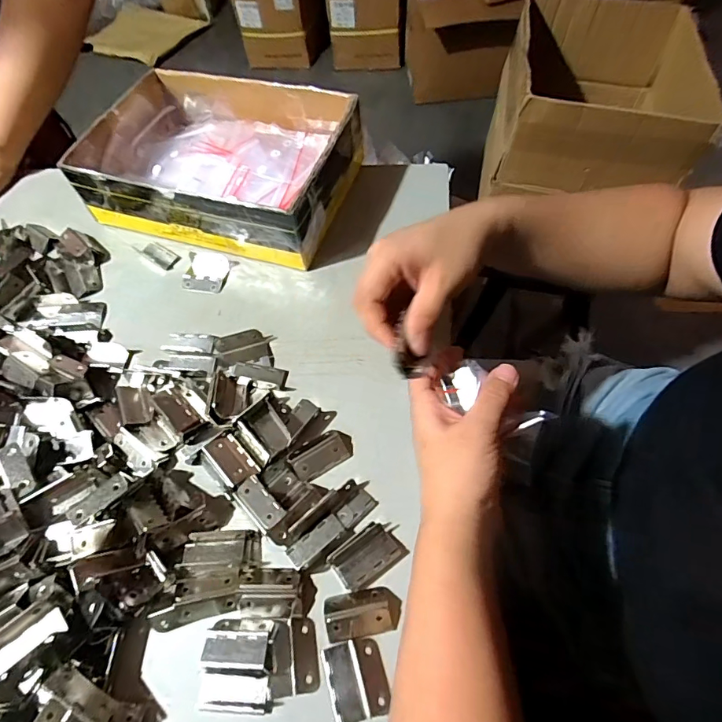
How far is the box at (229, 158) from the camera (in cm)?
48.5
